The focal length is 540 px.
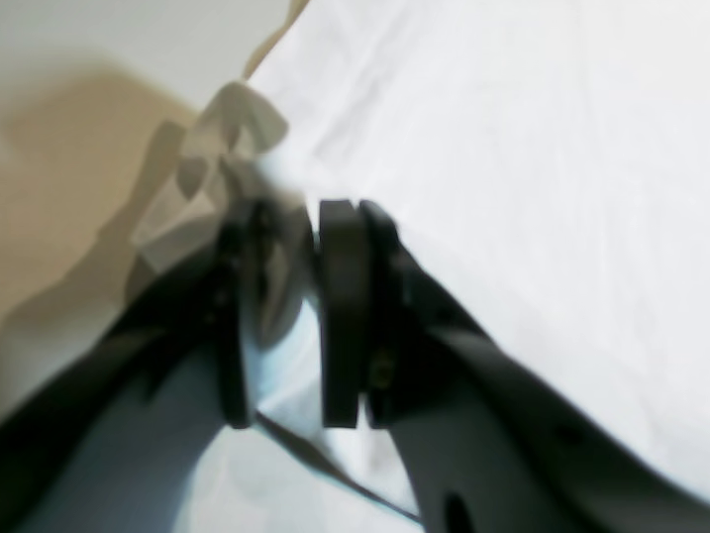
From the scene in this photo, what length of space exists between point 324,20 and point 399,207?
0.07 meters

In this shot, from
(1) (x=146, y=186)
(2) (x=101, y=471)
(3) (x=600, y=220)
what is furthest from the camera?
(3) (x=600, y=220)

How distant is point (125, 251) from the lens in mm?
127

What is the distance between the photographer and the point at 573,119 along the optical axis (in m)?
0.24

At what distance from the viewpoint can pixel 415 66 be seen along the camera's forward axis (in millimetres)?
196

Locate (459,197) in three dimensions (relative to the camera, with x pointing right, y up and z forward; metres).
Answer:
(0.036, 0.024, 0.190)

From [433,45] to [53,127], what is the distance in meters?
0.14

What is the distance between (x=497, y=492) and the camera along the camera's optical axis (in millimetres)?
66

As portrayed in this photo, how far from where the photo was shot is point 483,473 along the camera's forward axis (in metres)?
0.07

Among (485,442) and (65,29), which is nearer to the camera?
(485,442)

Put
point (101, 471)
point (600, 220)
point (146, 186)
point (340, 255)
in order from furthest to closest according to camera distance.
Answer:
1. point (600, 220)
2. point (146, 186)
3. point (340, 255)
4. point (101, 471)

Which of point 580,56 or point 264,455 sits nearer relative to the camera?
point 264,455

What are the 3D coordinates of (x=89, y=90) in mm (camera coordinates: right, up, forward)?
(-70, 46, 134)

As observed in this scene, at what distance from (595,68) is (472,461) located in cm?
24.2

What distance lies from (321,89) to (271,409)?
99 mm

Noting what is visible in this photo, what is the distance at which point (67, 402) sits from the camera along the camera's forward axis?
6.1cm

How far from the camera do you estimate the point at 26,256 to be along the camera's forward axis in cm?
11.6

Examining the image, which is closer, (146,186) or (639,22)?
(146,186)

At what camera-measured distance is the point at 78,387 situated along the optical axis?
6.3cm

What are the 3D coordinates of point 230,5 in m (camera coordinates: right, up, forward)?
(-0.039, 0.082, 0.164)

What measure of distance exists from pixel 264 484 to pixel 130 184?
82 mm

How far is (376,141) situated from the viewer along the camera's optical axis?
176mm
